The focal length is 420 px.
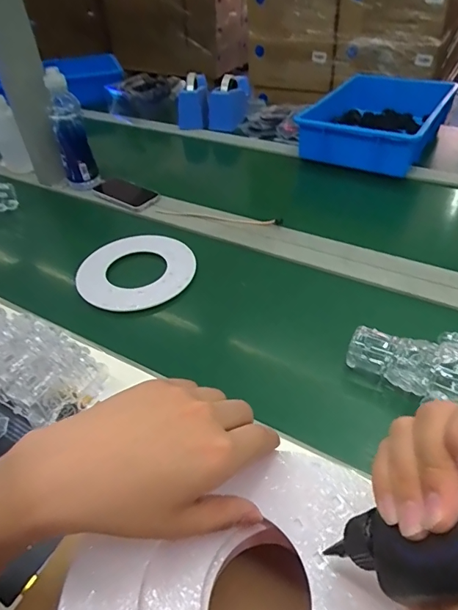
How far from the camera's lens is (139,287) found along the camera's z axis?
66.9cm

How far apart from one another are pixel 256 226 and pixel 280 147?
1.372 ft

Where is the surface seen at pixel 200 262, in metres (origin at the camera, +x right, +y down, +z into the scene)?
(-0.049, -0.072, 0.702)

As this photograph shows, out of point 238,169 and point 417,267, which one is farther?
point 238,169

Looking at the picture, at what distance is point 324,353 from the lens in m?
0.780

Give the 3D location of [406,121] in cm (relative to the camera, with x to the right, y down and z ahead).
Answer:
(48.9, -50.5, 114.5)

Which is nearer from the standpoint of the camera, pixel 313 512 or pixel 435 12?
pixel 313 512

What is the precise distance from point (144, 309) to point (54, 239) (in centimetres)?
53.1

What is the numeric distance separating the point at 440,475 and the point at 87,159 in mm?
939

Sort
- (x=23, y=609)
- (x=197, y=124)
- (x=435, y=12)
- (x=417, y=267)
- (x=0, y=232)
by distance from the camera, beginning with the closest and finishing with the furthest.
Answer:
(x=23, y=609), (x=417, y=267), (x=0, y=232), (x=197, y=124), (x=435, y=12)

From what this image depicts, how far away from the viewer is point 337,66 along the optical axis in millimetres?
1822

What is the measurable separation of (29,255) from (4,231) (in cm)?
16.0

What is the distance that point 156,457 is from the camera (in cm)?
22.6

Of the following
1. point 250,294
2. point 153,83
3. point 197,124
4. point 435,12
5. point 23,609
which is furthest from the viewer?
point 435,12

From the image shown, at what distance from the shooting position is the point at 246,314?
747 millimetres

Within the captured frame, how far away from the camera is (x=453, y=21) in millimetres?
1703

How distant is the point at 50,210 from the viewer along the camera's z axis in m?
0.924

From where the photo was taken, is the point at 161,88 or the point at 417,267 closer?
the point at 417,267

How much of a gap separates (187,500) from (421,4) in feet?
6.517

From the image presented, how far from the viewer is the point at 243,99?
3.766ft

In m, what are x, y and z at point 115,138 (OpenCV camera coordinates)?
(-0.327, -0.479, 1.201)

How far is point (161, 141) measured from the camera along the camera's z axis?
4.126 feet

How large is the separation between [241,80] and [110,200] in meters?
0.562
